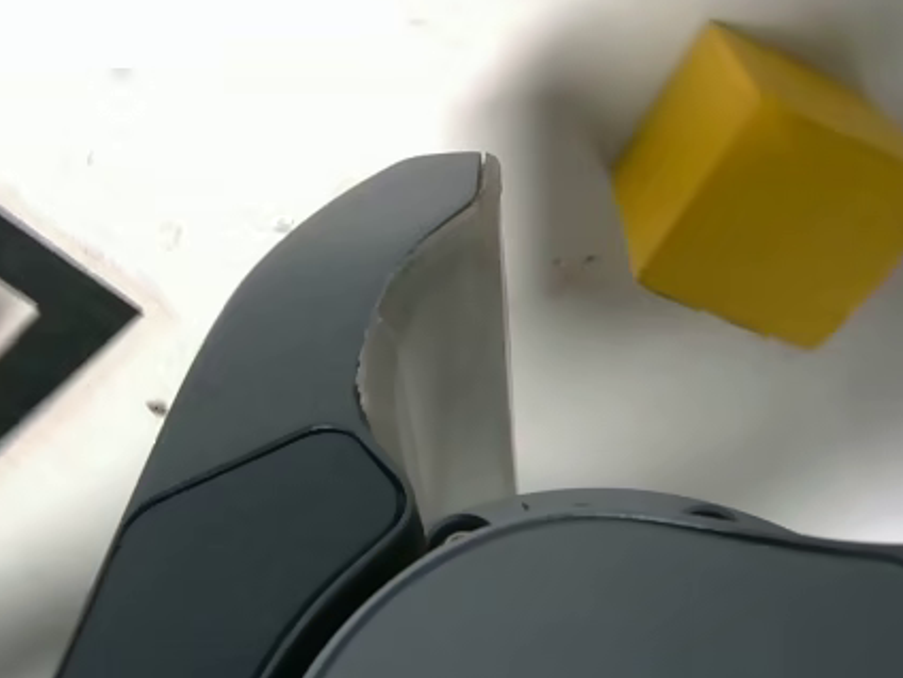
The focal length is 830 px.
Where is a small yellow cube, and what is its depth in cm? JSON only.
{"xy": [778, 184], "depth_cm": 13.8}
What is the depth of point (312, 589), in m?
0.06
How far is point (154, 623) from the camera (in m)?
0.06
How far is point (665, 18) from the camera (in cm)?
16.3
